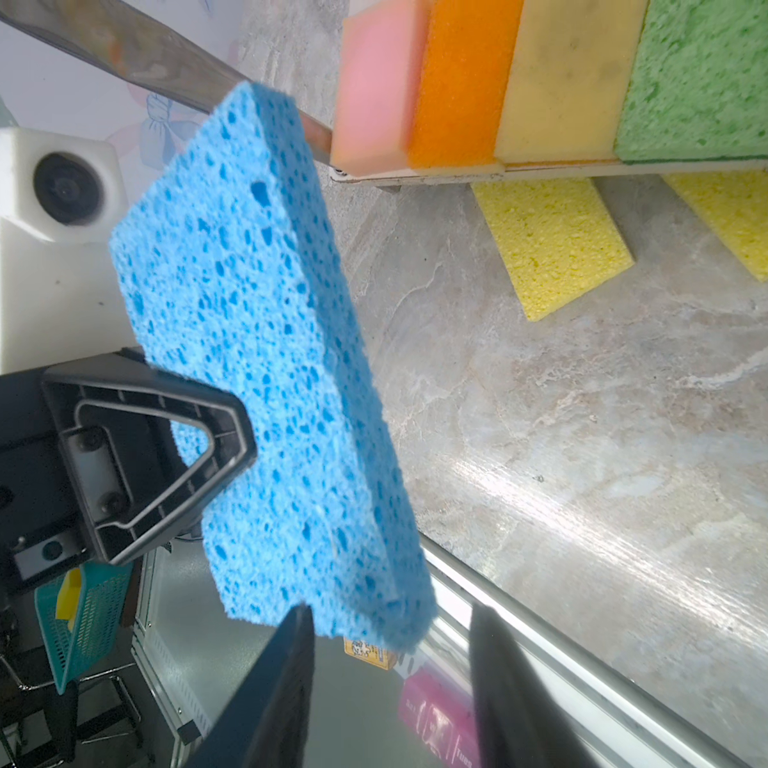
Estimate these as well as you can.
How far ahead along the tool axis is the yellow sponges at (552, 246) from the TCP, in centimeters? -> around 26.2 cm
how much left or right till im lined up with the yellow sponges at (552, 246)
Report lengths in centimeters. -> right by 11.1 cm
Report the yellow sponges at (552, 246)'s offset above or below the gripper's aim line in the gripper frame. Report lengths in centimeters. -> up by 3.2 cm
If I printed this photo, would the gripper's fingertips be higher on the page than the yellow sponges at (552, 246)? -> no
